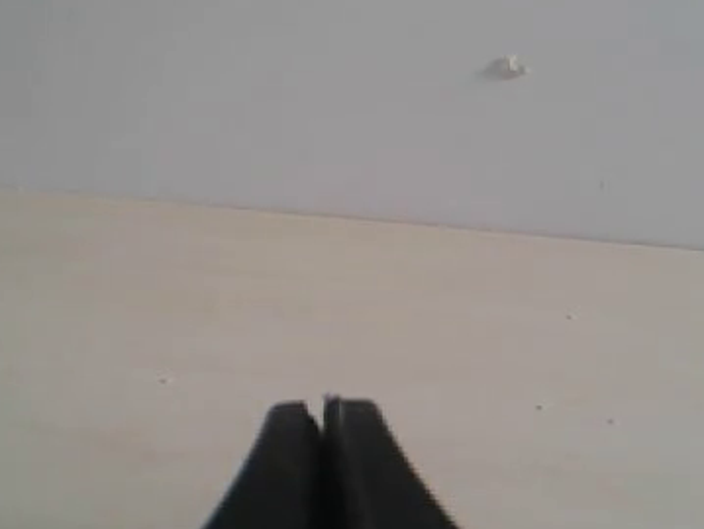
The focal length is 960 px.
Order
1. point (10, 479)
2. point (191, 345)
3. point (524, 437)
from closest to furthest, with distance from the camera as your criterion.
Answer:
point (10, 479) < point (524, 437) < point (191, 345)

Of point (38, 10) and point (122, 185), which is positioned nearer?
point (38, 10)

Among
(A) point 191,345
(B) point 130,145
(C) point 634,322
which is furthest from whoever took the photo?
(B) point 130,145

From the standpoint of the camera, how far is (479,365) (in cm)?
57.3

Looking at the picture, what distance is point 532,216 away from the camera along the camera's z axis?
0.74 metres

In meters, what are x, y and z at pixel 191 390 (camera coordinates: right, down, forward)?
(-0.086, 0.068, 0.518)

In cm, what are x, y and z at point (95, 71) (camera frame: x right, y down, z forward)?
(-18.3, -13.7, 67.5)

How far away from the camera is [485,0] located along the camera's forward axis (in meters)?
0.65

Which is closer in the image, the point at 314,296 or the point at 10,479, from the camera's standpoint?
the point at 10,479

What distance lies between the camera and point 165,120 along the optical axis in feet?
2.28

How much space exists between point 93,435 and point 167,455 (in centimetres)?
4.0

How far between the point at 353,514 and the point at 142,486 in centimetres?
37.8

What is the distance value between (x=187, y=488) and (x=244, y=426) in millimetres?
55

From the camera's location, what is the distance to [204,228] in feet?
2.29

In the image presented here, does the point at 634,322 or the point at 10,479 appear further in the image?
the point at 634,322

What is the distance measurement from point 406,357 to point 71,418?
0.637ft

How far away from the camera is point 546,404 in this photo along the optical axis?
54.5 centimetres

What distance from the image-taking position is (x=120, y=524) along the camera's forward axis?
0.42 m

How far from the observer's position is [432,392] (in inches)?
21.34

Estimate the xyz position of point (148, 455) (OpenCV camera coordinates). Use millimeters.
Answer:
(-98, 92, 467)

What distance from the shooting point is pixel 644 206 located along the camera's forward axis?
2.423 ft

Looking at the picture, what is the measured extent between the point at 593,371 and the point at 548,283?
10.9 cm

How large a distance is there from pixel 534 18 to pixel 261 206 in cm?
24.2
